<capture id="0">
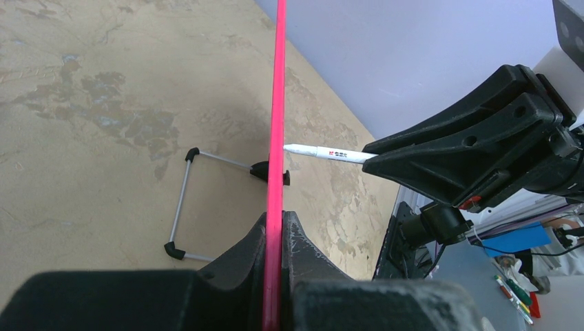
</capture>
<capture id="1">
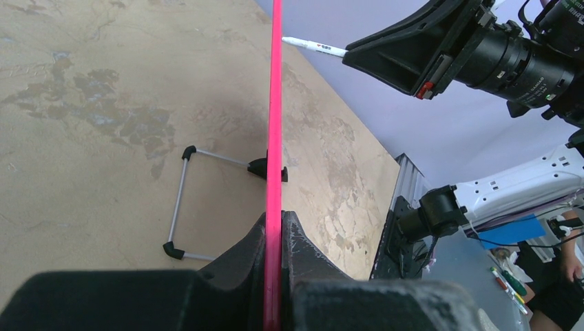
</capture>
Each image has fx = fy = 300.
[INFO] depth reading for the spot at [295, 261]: 8.4 cm
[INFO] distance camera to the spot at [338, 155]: 67.1 cm
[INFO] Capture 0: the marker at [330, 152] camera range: 24.6 cm
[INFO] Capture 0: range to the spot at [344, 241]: 54.2 cm
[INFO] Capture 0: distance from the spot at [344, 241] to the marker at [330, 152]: 33.6 cm
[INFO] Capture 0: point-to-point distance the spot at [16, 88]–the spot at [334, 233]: 47.9 cm
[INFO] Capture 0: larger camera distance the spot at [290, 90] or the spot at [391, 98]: the spot at [391, 98]
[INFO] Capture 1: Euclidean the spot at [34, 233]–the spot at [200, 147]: 21.3 cm
